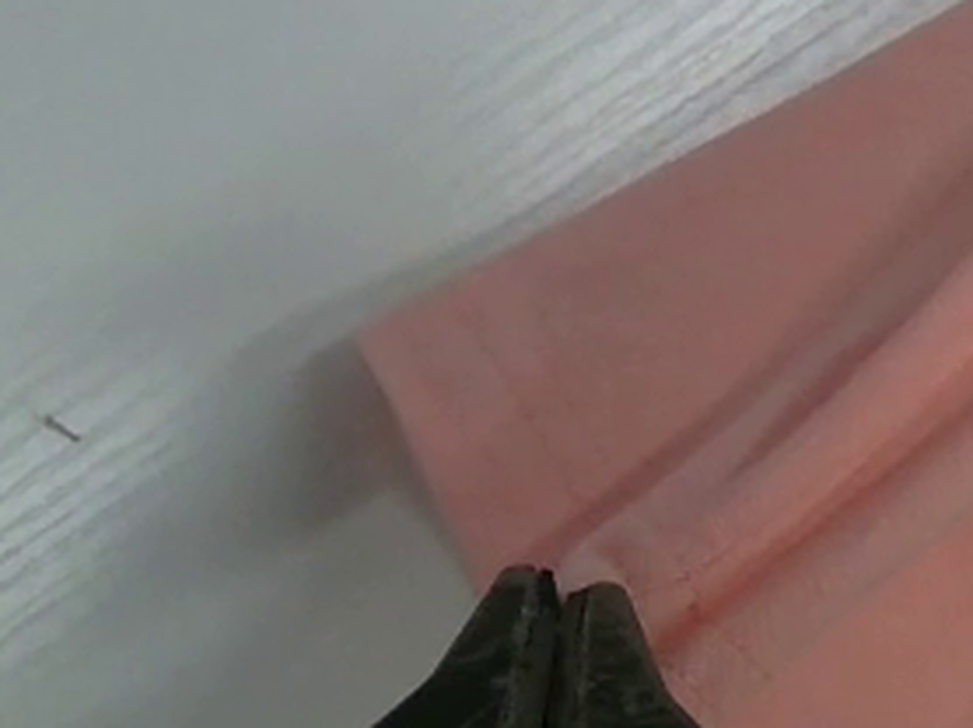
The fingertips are 88 mm off the table.
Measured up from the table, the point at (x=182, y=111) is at 0 mm.
